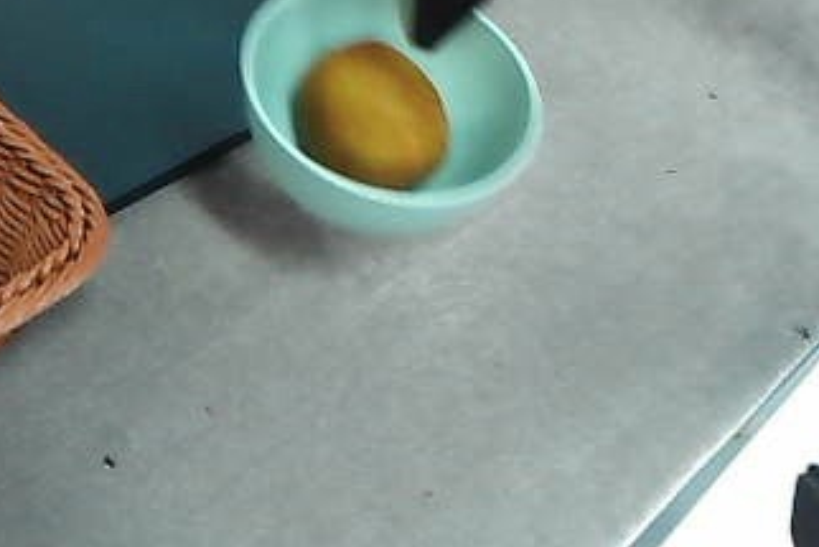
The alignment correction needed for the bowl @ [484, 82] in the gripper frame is 0.050 meters to the right and 0.051 meters down.
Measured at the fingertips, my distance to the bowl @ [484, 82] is 0.412 meters.
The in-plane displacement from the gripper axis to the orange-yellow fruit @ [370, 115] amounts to 0.001 meters to the left and 0.056 meters down.
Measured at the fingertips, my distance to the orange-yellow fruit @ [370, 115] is 0.370 meters.
